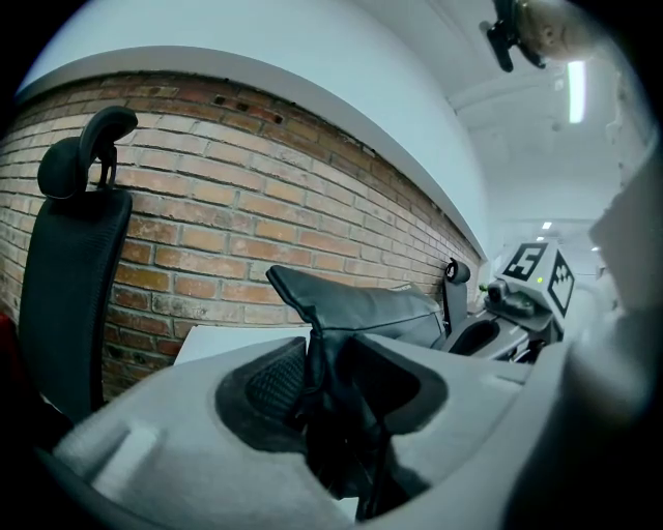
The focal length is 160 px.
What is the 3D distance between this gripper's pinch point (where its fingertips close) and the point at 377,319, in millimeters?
36

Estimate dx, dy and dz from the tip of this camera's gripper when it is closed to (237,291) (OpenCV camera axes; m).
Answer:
(-0.250, 0.021, 0.256)

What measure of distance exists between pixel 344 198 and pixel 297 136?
25.7 centimetres

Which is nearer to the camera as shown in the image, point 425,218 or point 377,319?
point 377,319

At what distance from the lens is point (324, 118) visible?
42.0 centimetres

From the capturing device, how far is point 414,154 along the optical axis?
50.4 cm

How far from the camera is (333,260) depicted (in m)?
0.511

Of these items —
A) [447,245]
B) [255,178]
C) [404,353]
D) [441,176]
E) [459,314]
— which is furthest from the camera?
[447,245]

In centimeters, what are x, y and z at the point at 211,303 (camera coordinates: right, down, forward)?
(-30.2, 10.5, 33.3)

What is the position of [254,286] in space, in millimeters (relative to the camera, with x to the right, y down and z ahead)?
(-204, 63, 388)

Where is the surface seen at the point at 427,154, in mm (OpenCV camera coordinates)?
(432, -487, 556)

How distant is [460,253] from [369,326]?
1.676 meters

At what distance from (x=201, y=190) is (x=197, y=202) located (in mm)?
30

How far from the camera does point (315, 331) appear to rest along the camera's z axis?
9.6 cm

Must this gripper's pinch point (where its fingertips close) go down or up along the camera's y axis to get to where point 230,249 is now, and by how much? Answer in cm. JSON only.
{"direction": "up", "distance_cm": 8.5}

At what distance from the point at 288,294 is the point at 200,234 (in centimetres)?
36.4

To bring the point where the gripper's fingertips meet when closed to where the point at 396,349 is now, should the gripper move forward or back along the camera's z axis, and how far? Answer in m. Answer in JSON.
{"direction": "back", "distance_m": 0.036}

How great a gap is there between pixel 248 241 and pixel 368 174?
1.662 feet

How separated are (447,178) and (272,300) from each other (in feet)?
3.299

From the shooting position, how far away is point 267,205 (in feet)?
1.283

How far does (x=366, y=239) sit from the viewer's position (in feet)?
1.910

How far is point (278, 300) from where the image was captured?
1.393ft

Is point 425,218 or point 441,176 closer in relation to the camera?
point 441,176

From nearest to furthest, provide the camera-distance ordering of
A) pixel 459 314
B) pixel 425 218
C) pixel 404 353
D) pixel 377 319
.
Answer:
1. pixel 404 353
2. pixel 377 319
3. pixel 425 218
4. pixel 459 314

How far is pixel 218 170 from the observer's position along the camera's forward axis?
1.026 ft

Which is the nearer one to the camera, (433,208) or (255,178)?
(255,178)

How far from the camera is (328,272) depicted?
1.660 feet
